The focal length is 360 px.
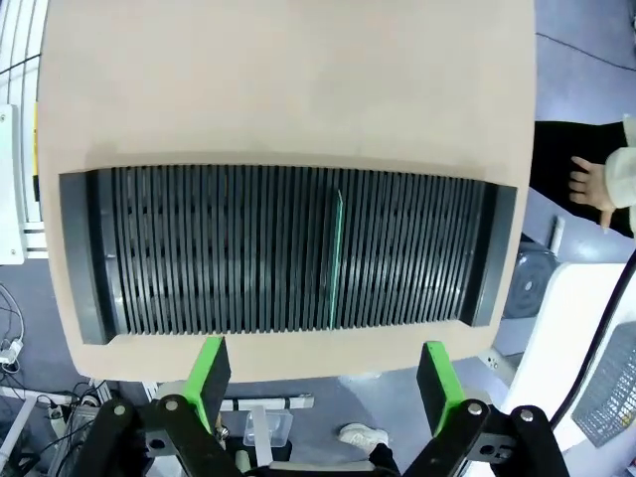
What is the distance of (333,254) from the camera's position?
0.36 metres

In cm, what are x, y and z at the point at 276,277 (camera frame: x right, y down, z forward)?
(-4.2, 3.1, 36.2)

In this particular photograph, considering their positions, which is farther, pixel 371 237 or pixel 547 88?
pixel 547 88

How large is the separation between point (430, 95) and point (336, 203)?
16.6 centimetres

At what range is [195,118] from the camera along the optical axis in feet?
1.04

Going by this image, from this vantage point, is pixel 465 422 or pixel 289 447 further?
pixel 289 447

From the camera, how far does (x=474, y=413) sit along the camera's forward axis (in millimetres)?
87

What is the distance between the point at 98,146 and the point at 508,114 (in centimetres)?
47.6

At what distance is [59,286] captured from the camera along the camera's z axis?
0.33 meters

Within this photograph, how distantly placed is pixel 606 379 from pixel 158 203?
3.189 feet

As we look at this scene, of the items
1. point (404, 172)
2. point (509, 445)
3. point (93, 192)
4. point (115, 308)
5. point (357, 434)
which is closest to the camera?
point (509, 445)

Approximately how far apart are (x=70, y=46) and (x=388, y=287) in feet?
1.45

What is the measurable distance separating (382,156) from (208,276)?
0.726ft

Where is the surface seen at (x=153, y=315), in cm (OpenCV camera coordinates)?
(-17.4, 7.2, 34.6)

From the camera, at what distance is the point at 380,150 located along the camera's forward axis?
36.8cm

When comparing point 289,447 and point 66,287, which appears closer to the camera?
point 66,287

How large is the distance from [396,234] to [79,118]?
0.36 m

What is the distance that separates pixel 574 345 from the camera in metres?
0.59

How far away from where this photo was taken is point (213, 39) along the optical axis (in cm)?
29.7

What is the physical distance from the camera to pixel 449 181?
374 millimetres

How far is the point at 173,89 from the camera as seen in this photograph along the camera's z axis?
0.30 m

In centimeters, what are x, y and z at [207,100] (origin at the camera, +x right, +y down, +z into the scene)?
(-10.7, -14.3, 31.6)

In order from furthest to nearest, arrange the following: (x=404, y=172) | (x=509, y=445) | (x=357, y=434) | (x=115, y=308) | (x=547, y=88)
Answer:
1. (x=357, y=434)
2. (x=547, y=88)
3. (x=404, y=172)
4. (x=115, y=308)
5. (x=509, y=445)
